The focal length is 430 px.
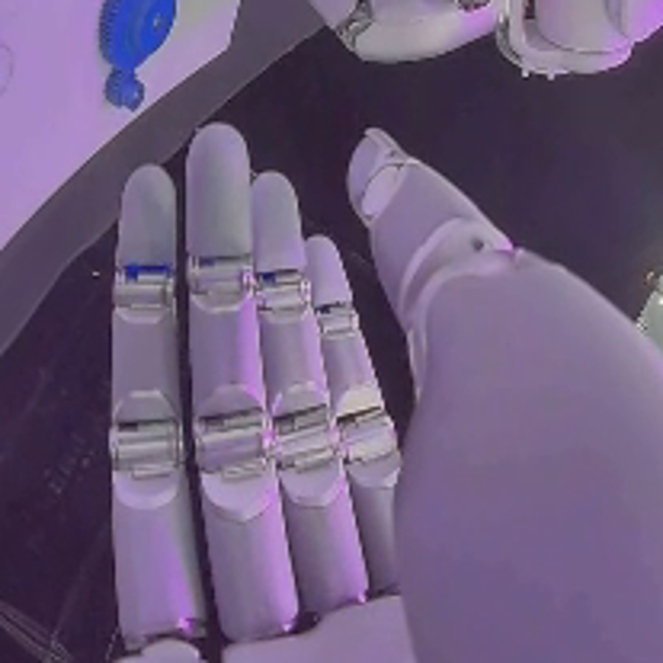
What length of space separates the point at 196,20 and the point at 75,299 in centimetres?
61.3

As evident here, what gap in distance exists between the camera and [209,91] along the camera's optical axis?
1.384ft

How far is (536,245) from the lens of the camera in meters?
1.026

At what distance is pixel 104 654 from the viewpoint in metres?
0.615

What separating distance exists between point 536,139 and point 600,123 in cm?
17.9

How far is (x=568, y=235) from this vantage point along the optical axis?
100.2 centimetres

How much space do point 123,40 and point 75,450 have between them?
636 mm

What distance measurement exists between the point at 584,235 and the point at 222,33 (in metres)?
0.989

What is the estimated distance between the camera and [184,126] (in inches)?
16.09

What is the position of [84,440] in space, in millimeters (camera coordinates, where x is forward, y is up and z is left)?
(706, -146, 438)

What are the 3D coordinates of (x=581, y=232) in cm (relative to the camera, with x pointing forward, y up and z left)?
(99.3, 21.7, -64.8)

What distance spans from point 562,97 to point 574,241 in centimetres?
31.1

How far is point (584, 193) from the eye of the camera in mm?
957

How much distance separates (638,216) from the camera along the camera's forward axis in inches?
37.12

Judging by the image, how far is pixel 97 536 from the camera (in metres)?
0.680

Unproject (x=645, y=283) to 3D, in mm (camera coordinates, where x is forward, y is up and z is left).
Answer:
(995, 115, -876)

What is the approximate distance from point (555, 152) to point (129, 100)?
3.249 feet

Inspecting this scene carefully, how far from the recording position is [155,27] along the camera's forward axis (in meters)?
0.236
